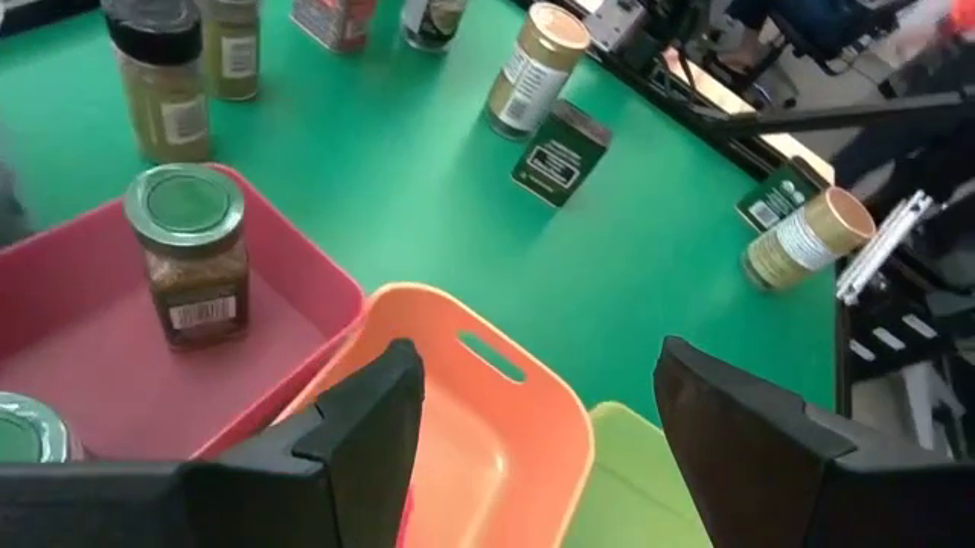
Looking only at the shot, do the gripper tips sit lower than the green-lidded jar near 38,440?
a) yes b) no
b
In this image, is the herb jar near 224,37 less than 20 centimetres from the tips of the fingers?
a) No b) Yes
a
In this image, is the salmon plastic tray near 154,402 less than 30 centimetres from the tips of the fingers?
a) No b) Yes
b
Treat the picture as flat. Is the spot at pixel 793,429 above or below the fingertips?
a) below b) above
a
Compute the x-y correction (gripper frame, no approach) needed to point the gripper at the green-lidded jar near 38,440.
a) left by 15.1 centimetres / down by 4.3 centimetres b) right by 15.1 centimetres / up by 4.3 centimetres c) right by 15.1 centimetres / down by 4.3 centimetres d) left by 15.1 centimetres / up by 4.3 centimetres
a
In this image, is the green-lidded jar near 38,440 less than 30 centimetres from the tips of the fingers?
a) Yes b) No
a
